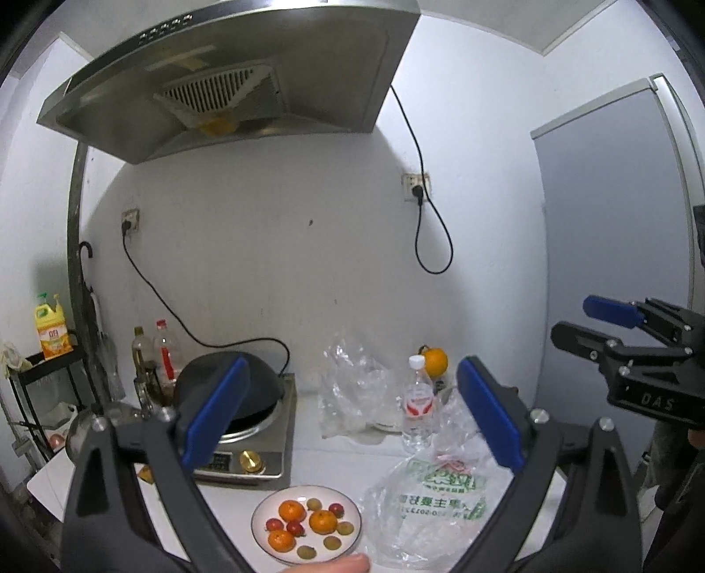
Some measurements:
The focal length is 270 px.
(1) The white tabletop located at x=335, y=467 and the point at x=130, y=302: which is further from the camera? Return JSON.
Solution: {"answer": "point at x=130, y=302"}
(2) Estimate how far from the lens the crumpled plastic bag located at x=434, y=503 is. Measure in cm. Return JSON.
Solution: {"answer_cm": 34.5}
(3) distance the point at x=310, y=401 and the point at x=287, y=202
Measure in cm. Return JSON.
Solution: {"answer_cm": 61.2}
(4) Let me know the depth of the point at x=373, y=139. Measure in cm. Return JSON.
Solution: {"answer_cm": 78.1}
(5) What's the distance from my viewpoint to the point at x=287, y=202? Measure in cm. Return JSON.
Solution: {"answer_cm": 77.5}
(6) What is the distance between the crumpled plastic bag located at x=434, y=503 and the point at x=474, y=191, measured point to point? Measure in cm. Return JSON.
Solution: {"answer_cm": 89.9}
